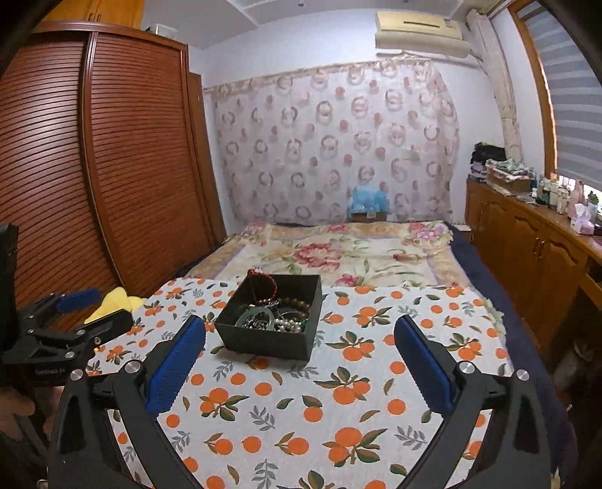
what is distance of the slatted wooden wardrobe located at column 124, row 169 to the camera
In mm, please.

That's 758 mm.

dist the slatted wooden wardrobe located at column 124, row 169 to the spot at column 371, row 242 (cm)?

My estimate is 131.1 cm.

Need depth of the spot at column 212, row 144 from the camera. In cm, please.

About 207.5 cm from the camera.

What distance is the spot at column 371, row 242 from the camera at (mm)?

It's about 1258 mm away.

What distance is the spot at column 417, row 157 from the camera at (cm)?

Estimated at 173.2 cm.

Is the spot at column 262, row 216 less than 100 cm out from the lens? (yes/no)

no

